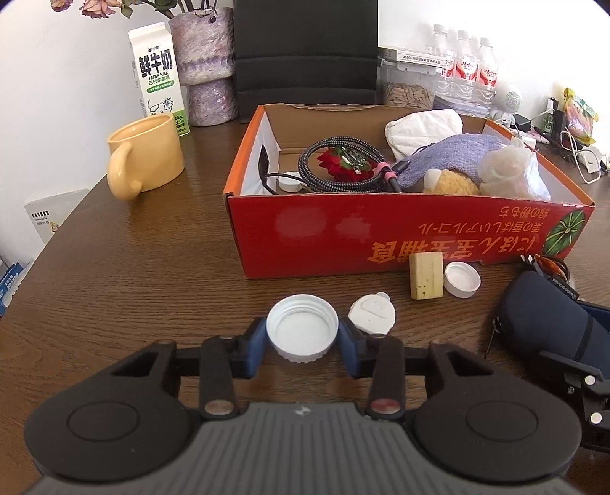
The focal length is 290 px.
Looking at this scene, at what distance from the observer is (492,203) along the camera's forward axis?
0.158 meters

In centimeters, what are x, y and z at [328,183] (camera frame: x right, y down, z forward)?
(2.3, -6.4, 25.0)

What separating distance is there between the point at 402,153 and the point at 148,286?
0.321 metres

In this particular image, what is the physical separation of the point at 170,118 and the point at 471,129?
41.8cm

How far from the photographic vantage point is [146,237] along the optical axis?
25.2 centimetres

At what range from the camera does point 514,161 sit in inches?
6.29

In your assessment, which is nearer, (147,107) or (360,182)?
(360,182)

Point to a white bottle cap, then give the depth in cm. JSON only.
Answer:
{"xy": [302, 331], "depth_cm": 14.4}

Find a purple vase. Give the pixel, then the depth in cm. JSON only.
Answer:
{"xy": [208, 65], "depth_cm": 41.1}

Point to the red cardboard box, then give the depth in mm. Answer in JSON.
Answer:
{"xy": [381, 236], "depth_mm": 178}

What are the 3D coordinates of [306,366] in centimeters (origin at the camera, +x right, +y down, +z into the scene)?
(0.2, 6.5, 15.6)

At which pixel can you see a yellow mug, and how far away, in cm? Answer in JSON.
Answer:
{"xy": [143, 160], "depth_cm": 29.0}

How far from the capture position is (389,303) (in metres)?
0.173

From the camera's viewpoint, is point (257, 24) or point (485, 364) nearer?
point (485, 364)

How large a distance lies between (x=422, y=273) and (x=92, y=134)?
857mm

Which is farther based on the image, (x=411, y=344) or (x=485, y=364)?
(x=411, y=344)

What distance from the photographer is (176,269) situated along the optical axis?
0.219 metres

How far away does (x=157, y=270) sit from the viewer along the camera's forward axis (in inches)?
8.57

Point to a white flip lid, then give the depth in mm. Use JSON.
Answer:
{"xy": [372, 313], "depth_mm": 168}

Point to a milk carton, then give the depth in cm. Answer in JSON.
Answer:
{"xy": [158, 76], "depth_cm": 37.9}

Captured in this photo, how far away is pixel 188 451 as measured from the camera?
43 mm

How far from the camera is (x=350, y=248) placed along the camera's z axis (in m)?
0.185

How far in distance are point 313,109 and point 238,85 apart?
225mm
